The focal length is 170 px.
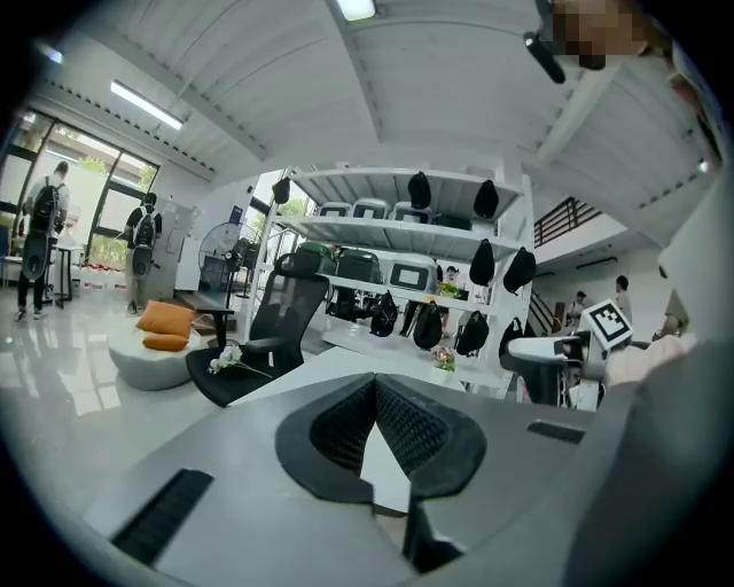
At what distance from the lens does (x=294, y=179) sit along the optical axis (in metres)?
1.325

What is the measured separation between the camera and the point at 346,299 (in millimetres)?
1971

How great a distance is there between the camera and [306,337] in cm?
113.0

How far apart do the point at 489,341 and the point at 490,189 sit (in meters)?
1.197

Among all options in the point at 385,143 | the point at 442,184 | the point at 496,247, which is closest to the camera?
the point at 496,247

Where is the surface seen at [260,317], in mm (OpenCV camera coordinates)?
(-723, 165, 1031)

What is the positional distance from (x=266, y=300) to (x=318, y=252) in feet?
1.668

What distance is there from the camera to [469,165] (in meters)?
1.484

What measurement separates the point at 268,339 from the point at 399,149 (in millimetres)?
2231

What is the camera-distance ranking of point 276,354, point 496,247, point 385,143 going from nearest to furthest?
point 276,354 → point 496,247 → point 385,143

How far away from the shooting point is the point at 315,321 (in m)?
1.354

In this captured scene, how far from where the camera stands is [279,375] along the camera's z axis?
2.205 feet

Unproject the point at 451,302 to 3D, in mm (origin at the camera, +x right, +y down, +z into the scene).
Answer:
(457, 56, 922)

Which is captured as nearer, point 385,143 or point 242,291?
point 385,143

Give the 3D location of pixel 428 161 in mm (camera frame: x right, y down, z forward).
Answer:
(651, -1471, 1613)

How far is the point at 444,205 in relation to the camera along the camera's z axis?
1.366 m

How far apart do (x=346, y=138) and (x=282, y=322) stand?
7.362 ft

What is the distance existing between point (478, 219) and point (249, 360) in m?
2.086

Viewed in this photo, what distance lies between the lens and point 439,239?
3.666 ft

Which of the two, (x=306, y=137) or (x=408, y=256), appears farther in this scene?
(x=306, y=137)

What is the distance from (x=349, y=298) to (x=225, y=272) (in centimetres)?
359.6

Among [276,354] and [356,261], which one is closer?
[276,354]

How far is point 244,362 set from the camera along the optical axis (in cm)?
75.1
